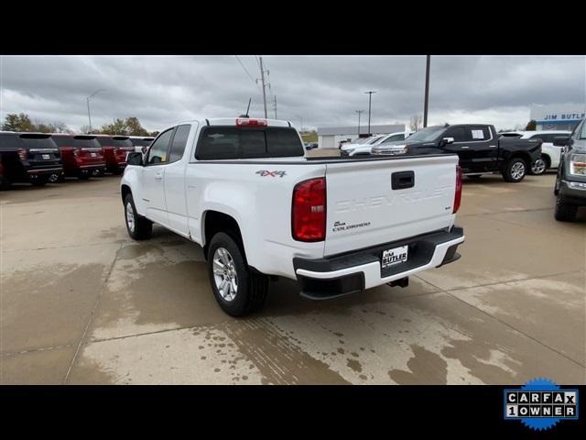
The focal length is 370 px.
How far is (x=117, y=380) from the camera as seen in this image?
8.46 ft

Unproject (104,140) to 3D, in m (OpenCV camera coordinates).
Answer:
(-9.26, -3.90, 18.03)

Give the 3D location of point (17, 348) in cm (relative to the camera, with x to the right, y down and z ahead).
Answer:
(-226, 106, 300)

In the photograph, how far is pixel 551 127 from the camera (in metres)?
46.8

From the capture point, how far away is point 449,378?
2564 millimetres

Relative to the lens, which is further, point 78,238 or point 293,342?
point 78,238

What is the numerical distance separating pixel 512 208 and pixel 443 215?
20.4 feet

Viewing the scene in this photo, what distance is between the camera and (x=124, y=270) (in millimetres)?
4832

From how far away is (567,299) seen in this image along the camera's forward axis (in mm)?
3771

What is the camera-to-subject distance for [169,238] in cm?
643

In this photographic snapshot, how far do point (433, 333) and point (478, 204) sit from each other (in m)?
6.69

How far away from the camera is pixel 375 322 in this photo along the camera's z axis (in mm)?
3383

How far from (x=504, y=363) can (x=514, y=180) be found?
11472 mm

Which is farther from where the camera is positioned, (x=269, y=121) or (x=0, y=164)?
(x=0, y=164)

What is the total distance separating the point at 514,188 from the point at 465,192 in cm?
187

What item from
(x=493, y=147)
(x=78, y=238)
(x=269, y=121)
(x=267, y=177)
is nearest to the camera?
(x=267, y=177)

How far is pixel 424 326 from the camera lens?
3.28m

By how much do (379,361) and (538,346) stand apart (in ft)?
4.34

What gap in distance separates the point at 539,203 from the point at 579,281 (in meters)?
5.38

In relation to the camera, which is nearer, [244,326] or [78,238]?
[244,326]

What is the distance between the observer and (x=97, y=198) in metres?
11.4

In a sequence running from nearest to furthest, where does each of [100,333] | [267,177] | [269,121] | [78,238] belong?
[267,177]
[100,333]
[269,121]
[78,238]

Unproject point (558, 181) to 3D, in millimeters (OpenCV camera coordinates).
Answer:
(5170, -739, 7117)
